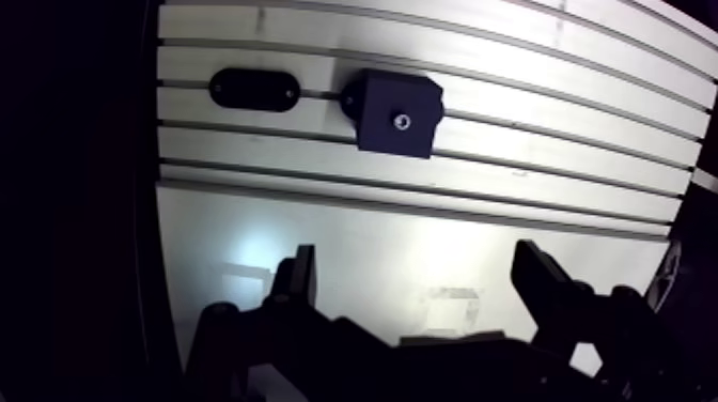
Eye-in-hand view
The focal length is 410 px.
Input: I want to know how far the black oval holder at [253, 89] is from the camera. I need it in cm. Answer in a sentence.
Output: The depth of the black oval holder at [253, 89] is 43.2 centimeters.
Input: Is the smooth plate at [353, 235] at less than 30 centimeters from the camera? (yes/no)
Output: no
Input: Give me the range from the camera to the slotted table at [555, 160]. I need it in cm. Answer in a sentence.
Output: In camera coordinates, the slotted table at [555, 160] has a depth of 48.3 centimeters.
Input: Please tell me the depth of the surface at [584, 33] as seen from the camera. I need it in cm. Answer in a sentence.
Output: The surface at [584, 33] sits 40.7 centimeters from the camera.
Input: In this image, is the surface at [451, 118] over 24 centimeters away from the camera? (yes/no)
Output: yes
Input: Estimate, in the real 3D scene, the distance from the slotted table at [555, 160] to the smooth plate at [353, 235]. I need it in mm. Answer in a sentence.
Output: A straight line from the slotted table at [555, 160] to the smooth plate at [353, 235] would be 283 millimeters long.
